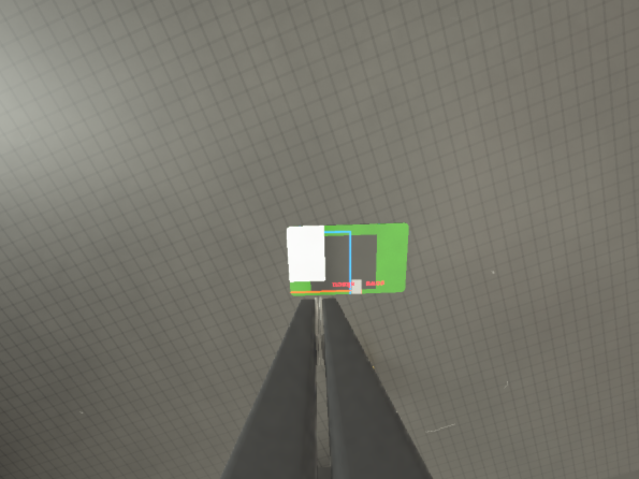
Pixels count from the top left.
Input: Measure the gap from the fingertips to the card at pixel [347, 259].
Output: 6.8cm
Input: Relative to the gripper, how far over to the left or right is the point at [483, 202]?
Output: right by 11.6cm
Input: Estimate how far the point at [251, 320] sits to the left or right of the gripper tips.
Output: left by 5.1cm
Input: How far does the arm still need to advance before the fingertips are even with the point at [483, 202]?
Output: 6.2cm
Input: how far is the point at [251, 320] in front of gripper along the direction its pointing
Output: 6.9cm
